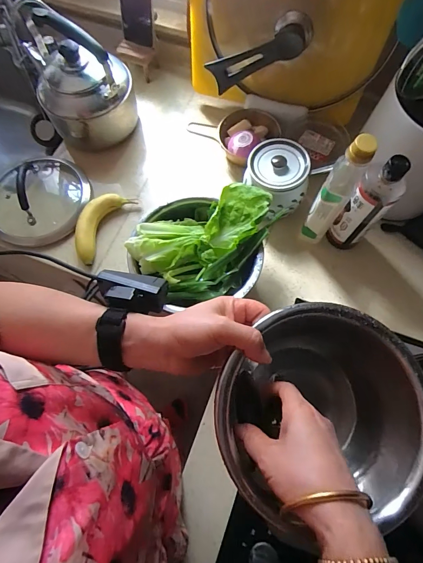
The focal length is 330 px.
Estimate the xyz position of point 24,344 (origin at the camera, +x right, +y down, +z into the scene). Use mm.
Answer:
(-176, 60, 310)

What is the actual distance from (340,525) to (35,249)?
0.65m

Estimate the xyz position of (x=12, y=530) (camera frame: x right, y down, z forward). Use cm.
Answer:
(-11.2, 14.0, 18.5)

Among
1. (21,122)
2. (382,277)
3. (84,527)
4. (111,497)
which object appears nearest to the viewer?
(84,527)

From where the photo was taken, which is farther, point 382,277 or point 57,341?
point 382,277

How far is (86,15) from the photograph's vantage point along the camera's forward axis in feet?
2.65

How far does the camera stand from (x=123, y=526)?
0.23 meters

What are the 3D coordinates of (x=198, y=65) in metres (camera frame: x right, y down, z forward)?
(-0.027, -0.456, 0.692)

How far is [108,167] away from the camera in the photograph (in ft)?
2.38

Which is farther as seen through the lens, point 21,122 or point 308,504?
point 21,122

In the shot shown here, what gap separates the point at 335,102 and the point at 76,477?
0.72 m

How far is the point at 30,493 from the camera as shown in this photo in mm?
198

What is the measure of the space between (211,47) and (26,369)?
72.5 centimetres

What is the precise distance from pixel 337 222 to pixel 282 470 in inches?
17.81

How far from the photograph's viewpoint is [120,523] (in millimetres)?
231

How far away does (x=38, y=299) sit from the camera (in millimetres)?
323

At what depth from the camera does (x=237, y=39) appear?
0.67m

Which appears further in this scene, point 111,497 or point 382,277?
point 382,277

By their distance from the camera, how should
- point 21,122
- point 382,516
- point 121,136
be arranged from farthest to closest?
point 21,122 > point 121,136 > point 382,516

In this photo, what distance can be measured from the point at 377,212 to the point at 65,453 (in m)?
0.50

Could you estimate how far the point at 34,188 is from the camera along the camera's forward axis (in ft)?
2.38

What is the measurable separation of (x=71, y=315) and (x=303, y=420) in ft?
0.75

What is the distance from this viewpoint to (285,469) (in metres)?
0.24
